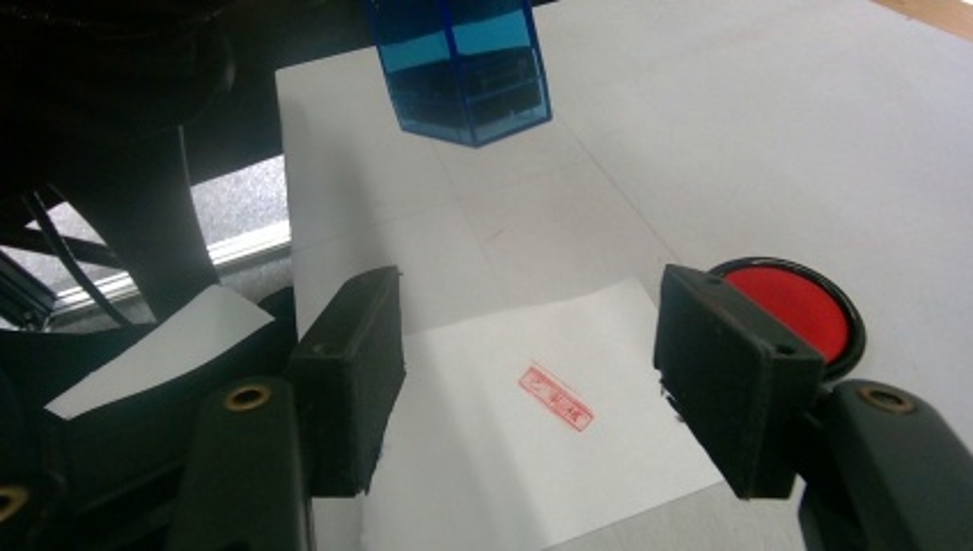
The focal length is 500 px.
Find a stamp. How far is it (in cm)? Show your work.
Position in the image: (538, 384)
Edges: (525, 372), (587, 423)
Span in pixels = √((587 - 525)² + (423 - 372)²) = 80 px
Physical span ≈ 3.5 cm
Depth = focal length · physical span / span in pixels = 500 · 3.5 / 80 = 21.9 cm
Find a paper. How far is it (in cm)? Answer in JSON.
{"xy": [214, 322], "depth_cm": 29.9}
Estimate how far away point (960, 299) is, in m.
0.22
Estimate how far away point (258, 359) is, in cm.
27.2
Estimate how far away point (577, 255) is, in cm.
27.0
